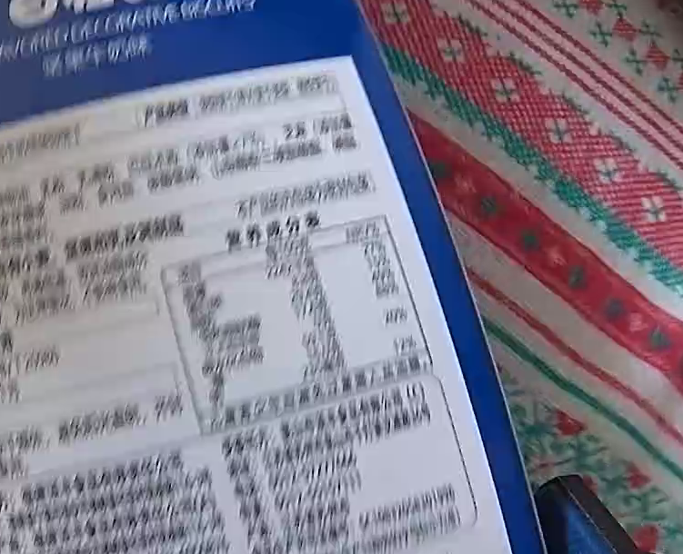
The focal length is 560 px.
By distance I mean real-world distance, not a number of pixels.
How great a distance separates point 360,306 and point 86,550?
0.156ft

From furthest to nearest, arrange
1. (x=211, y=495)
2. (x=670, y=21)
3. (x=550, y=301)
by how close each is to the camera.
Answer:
1. (x=670, y=21)
2. (x=550, y=301)
3. (x=211, y=495)

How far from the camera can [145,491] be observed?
7.1 centimetres

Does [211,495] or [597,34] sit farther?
[597,34]

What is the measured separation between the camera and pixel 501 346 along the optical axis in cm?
11.4

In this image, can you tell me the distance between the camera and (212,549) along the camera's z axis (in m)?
0.071

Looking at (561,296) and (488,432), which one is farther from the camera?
(561,296)

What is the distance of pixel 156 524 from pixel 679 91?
159mm

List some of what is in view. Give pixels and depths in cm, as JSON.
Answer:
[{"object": "blue carton", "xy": [156, 324], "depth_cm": 7.6}]

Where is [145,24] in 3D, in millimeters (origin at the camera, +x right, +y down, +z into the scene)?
(-29, -39, 86)

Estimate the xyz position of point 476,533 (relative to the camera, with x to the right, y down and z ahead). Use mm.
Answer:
(19, 35, 79)

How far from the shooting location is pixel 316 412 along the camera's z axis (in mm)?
78

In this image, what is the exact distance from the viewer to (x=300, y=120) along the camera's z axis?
0.090 metres

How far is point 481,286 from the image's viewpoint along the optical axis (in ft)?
0.381

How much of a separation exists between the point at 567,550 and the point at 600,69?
111 mm

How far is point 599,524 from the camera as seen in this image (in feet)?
0.271

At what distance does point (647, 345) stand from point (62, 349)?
11.3cm

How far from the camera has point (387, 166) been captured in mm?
91
